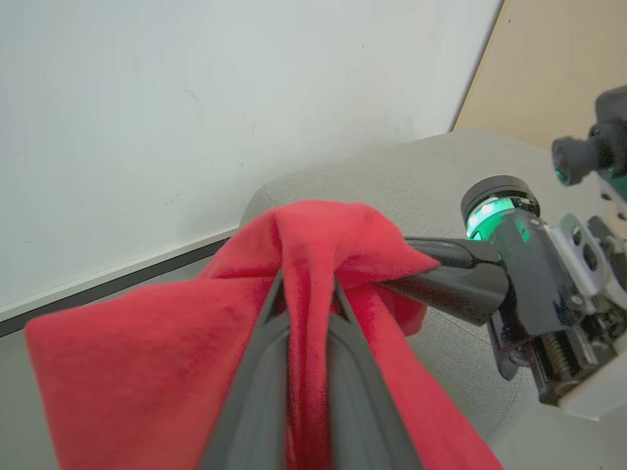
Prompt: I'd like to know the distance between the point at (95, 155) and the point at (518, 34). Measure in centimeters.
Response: Roughly 162.5 cm

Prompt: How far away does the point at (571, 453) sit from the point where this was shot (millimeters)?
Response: Roughly 613 mm

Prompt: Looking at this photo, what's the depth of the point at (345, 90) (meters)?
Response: Roughly 0.980 m

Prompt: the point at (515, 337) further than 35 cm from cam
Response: No

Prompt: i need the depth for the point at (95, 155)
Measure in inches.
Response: Roughly 22.5 in

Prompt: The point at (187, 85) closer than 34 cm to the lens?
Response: No

